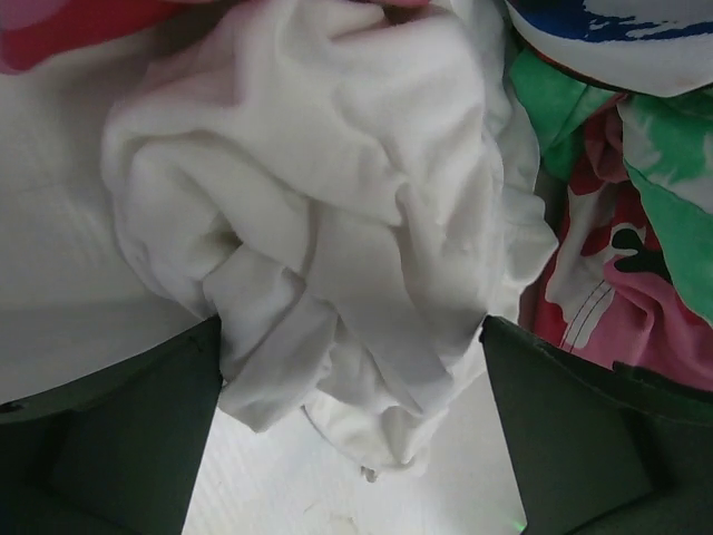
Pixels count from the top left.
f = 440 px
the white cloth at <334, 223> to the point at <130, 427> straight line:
68 millimeters.
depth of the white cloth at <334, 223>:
121 millimeters.
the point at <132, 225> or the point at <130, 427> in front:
The point at <130, 427>.
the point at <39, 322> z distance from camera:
126 millimeters.
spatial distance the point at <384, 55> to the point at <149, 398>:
98 millimeters.
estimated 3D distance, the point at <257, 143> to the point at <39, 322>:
84 millimeters.
